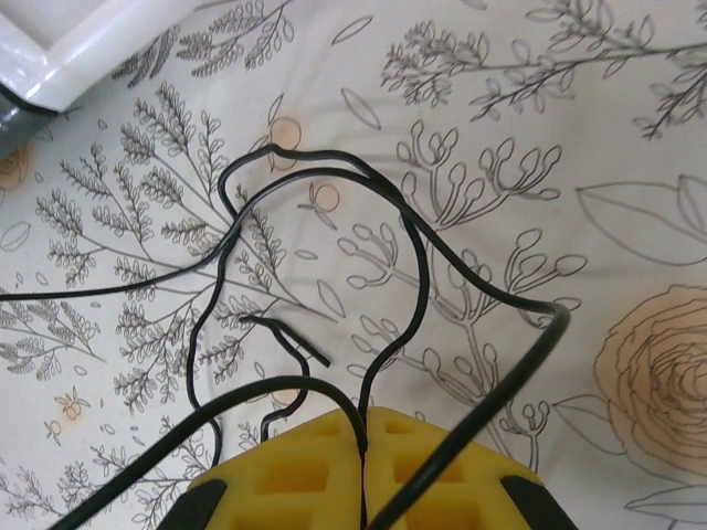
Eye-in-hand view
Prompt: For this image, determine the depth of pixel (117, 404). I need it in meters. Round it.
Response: around 0.15 m

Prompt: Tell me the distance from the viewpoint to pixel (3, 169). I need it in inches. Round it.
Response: around 6 in

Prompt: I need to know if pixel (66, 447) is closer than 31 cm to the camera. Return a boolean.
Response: true

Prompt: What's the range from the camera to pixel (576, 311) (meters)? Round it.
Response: around 0.09 m

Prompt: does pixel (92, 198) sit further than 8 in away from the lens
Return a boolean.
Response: false

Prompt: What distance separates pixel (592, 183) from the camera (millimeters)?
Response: around 86 mm

